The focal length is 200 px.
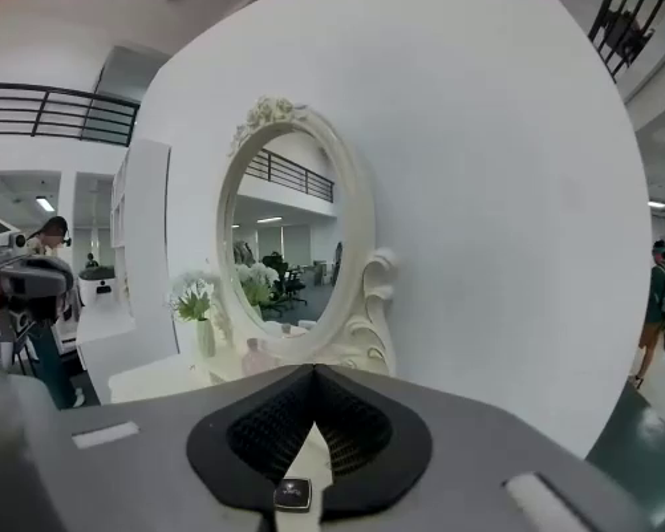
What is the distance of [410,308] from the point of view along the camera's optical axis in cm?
37.8

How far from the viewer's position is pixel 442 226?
0.344 meters

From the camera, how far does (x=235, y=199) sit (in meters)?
0.611

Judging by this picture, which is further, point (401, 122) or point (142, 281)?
point (142, 281)

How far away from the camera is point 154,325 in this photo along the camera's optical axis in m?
0.962

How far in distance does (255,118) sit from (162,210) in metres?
0.998

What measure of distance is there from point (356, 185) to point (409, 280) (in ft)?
0.692

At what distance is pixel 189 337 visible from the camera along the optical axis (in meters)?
0.998

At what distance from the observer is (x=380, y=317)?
38.8 cm

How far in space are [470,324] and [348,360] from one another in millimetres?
257

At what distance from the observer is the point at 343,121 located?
40.1cm

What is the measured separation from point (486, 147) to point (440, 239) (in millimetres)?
197

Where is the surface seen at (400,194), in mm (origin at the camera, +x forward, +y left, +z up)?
(370, -132, 138)

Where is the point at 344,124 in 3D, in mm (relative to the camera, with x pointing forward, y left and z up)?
(400, -31, 321)

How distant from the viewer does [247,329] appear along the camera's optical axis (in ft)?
1.926

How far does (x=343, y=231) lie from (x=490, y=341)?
14.04 inches

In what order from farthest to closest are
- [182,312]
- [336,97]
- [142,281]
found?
[142,281], [182,312], [336,97]

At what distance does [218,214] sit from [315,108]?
0.455m

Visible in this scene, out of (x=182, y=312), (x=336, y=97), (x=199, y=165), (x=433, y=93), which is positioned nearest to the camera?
(x=433, y=93)

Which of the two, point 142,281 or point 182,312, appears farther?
point 142,281

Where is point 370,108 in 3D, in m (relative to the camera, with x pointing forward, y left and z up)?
(0.373, -0.090, 0.346)

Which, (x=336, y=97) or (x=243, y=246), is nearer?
(x=336, y=97)

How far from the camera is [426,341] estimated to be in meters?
0.368
